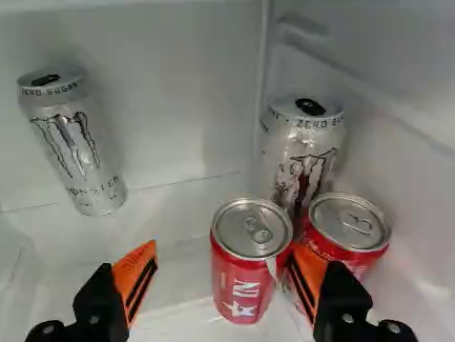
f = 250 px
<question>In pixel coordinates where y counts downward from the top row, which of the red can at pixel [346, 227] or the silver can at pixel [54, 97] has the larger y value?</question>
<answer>the red can</answer>
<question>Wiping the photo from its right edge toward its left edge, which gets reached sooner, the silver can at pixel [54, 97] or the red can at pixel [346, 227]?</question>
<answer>the red can</answer>
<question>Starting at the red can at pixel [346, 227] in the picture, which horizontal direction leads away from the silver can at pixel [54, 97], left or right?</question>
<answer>right</answer>
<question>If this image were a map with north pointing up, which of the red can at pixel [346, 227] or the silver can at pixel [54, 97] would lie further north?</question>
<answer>the silver can</answer>
